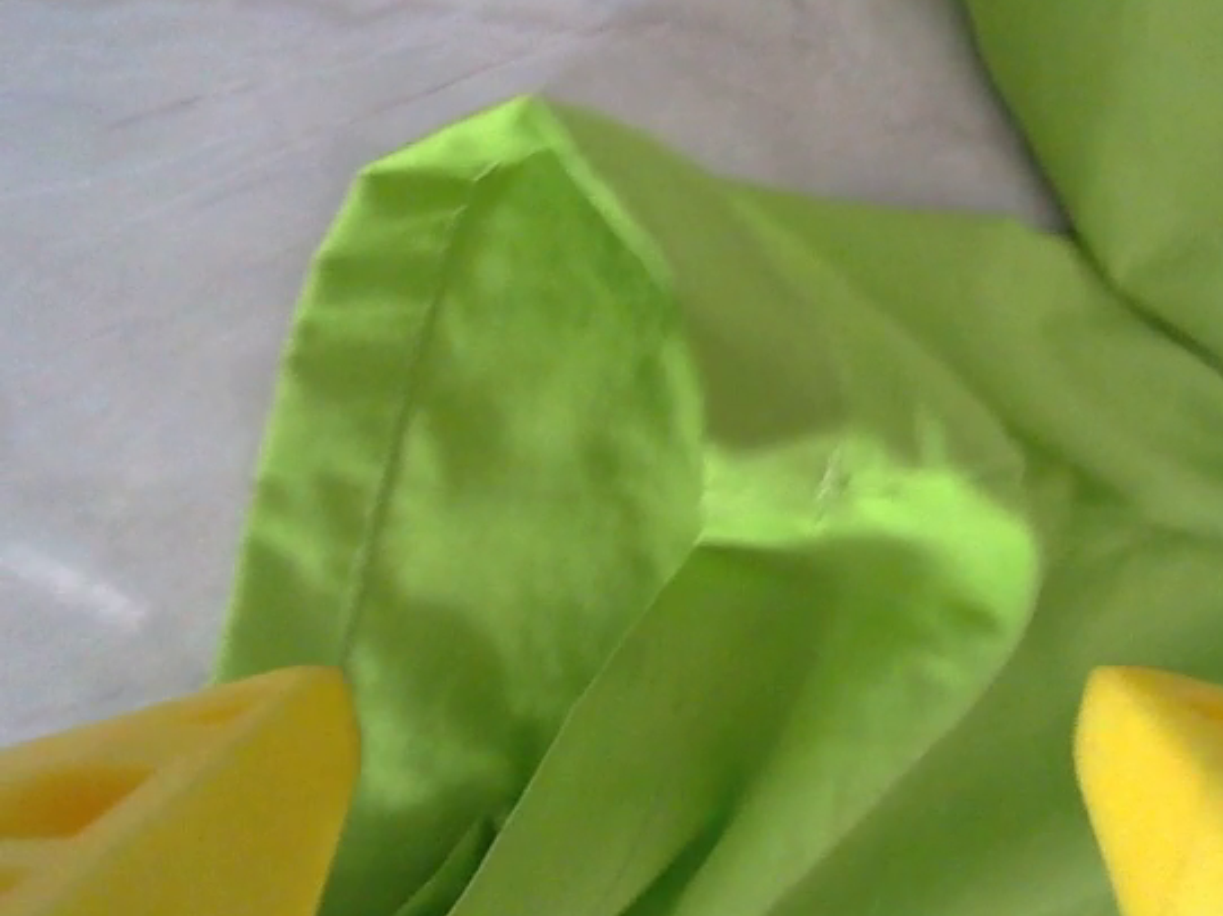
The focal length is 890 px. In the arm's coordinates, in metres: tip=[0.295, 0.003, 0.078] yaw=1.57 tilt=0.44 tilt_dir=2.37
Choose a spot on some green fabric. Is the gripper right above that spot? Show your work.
Green fabric: pixel (623, 671)
Where the gripper would land: (603, 542)
Offset right in the picture ~ -0.001 m
Offset up in the picture ~ -0.015 m
Picture right, in the arm's axes = (cos(yaw), sin(yaw)) = (cos(1.57), sin(1.57)) = (0.001, 1.000)
Picture up, in the arm's axes = (-sin(yaw), cos(yaw)) = (-1.000, 0.001)
Move = offset right * picture right + offset up * picture up = -0.001 * (0.001, 1.000) + (-0.015) * (-1.000, 0.001) = (0.015, -0.001) m
New position = tip + move = (0.295, 0.003) + (0.015, -0.001) = (0.310, 0.002) m
Length of the move = sqrt(0.015**2 + (-0.001)**2) = 0.015 m
Lined up (within 0.02 m)? 0.015 < 0.02, so yes
